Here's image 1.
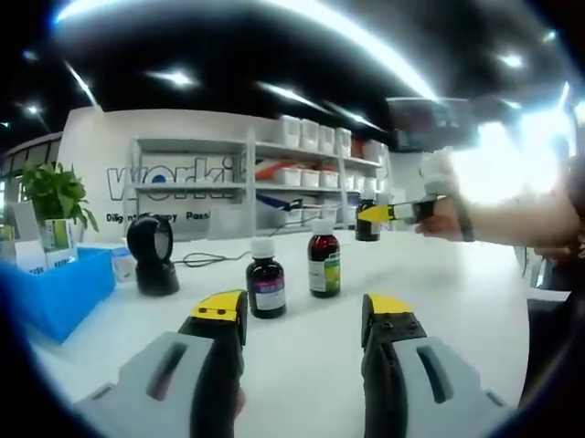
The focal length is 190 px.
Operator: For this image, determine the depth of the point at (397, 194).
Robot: Close to 3.53 m.
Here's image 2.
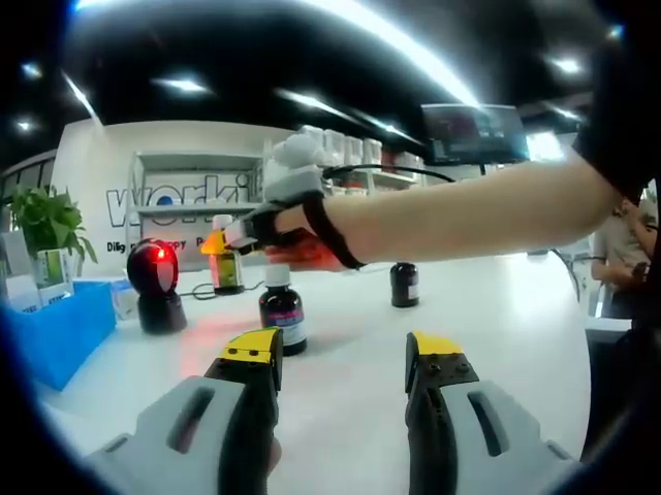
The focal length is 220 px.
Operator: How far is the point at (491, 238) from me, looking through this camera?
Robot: Its depth is about 0.15 m.
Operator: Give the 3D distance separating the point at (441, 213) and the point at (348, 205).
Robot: About 0.08 m.
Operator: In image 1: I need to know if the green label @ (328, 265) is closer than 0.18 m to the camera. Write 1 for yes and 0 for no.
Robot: 0
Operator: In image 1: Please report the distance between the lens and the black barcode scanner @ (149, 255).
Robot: The black barcode scanner @ (149, 255) sits about 0.24 m away.
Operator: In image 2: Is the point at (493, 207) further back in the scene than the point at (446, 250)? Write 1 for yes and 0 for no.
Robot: 0
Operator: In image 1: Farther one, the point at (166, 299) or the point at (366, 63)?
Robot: The point at (366, 63) sits farther back.
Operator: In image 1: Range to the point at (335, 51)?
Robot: Somewhere near 1.62 m.
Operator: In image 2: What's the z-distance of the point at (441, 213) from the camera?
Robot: 0.16 m.
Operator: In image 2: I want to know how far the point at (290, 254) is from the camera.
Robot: About 0.26 m.
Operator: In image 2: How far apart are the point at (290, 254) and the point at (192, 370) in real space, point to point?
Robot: Roughly 0.18 m.
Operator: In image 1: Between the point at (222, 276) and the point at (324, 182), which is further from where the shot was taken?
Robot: The point at (324, 182) is deeper.
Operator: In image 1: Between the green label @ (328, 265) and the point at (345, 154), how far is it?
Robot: Best guess: 2.89 m.
